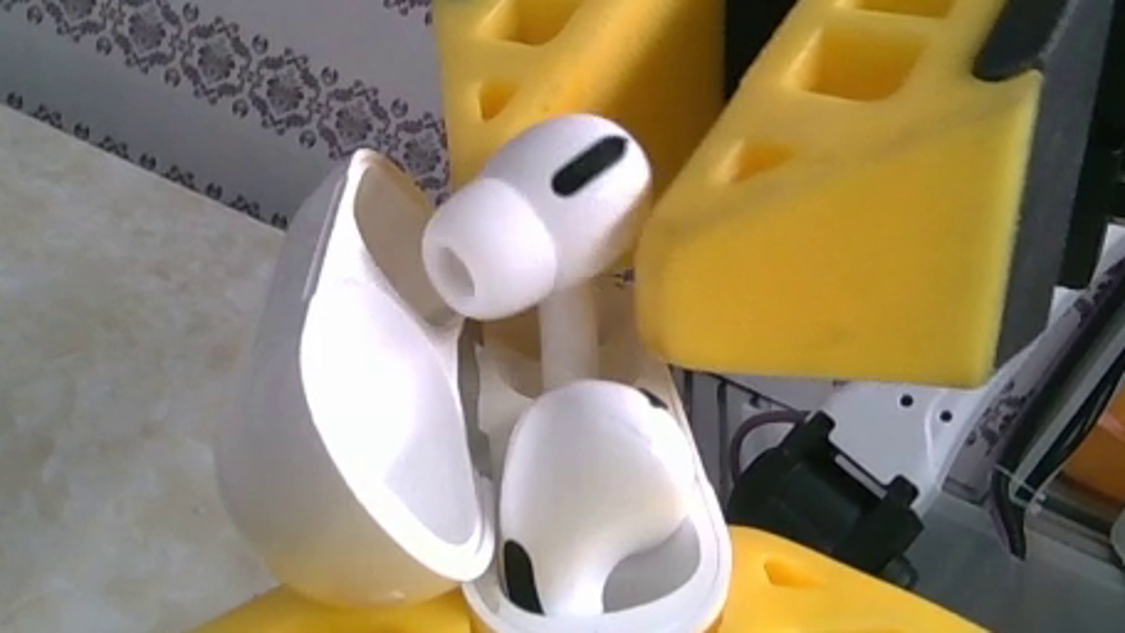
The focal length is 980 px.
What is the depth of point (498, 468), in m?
0.082
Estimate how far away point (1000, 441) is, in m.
0.786
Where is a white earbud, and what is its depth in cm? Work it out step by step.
Location: (599, 466)
Edges: (599, 382), (599, 611)
Size in pixels = 611 - 382 = 229 px
Actual size: about 1.7 cm
Depth = focal length * actual size / size in pixels = 980 * 1.7 / 229 = 7.3 cm
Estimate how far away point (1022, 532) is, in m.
0.766
